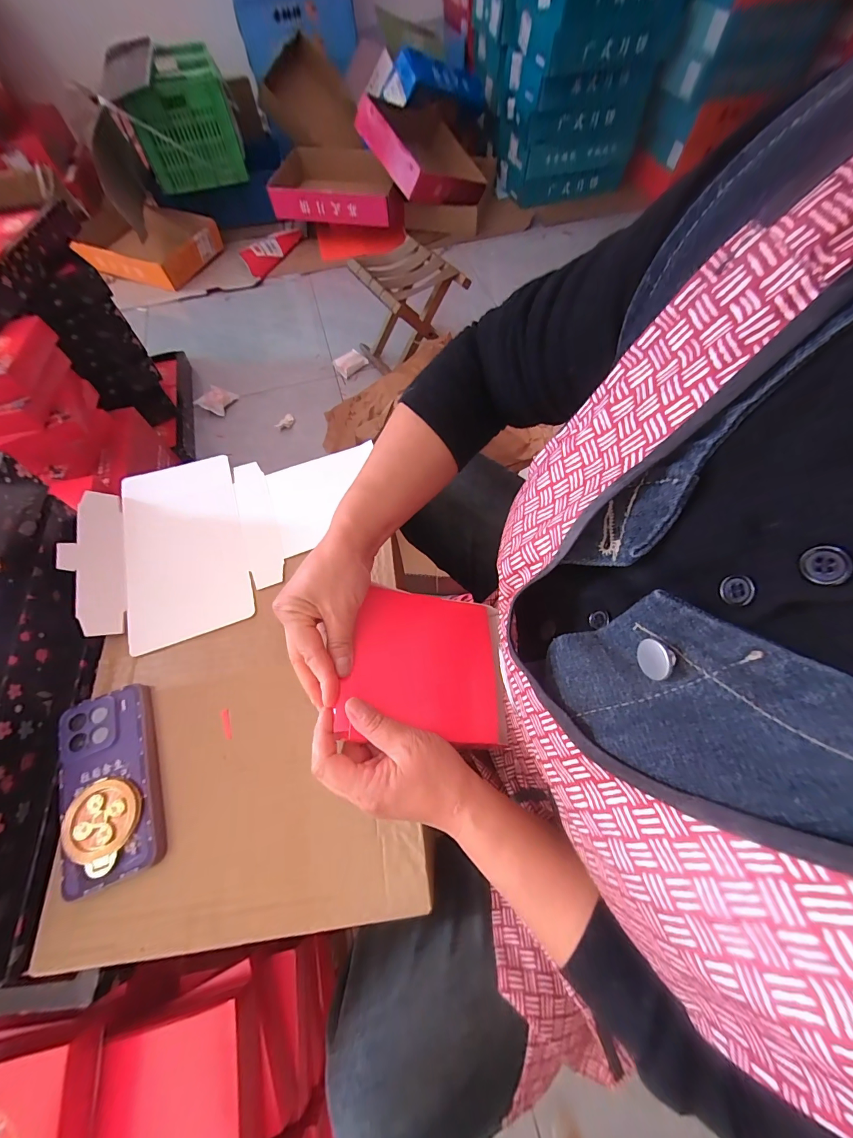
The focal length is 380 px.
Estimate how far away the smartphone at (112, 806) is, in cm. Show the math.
Edges: (108, 693), (113, 882)
True span across the view ≈ 16.3 cm
Span in pixels = √((113 - 108)² + (882 - 693)²) = 189 px
Depth = focal length · true span / span in pixels = 380 · 16.3 / 189 = 32.8 cm
